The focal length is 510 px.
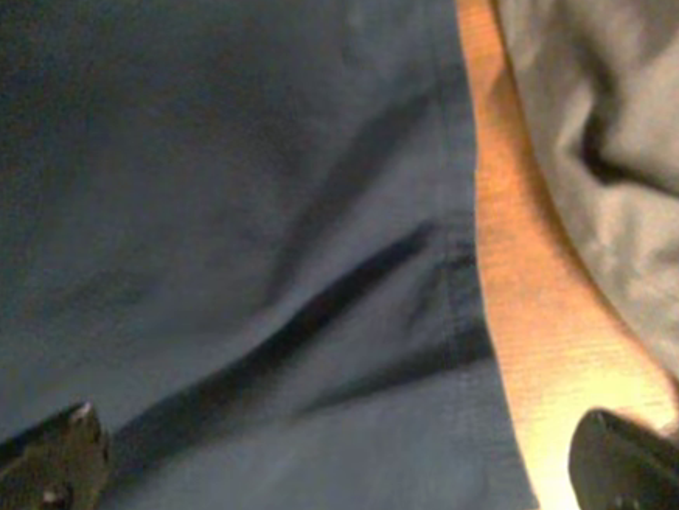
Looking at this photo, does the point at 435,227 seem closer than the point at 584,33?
No

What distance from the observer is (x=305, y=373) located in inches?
7.63

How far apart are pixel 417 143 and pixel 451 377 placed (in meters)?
0.09

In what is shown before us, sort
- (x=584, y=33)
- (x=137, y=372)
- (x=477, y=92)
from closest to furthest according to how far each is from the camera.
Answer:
(x=584, y=33) → (x=477, y=92) → (x=137, y=372)

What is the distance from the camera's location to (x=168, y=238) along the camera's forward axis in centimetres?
19.7

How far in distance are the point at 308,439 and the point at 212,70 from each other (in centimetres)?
14.6

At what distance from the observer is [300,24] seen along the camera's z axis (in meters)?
0.19

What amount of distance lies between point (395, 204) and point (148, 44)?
114mm

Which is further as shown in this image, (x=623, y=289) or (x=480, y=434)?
(x=480, y=434)

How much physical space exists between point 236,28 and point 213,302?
10.5 cm

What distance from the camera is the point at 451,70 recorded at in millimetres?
181

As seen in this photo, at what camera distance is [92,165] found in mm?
199

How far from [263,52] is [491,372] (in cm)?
14.7

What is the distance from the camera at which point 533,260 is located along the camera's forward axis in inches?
7.14

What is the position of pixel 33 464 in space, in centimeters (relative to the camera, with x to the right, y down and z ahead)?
(-4.5, 3.1, 7.4)

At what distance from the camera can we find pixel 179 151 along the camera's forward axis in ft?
0.64

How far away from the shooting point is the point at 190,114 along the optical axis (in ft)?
0.63

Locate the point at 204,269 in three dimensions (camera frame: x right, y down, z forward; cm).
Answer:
(-5.3, 0.6, 19.6)

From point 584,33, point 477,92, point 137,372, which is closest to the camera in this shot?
point 584,33

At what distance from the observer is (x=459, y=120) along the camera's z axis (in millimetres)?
182

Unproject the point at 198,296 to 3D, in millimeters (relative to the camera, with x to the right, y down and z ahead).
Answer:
(-55, 16, 197)

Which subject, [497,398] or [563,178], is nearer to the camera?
[563,178]

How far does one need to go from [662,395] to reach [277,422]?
14.0cm
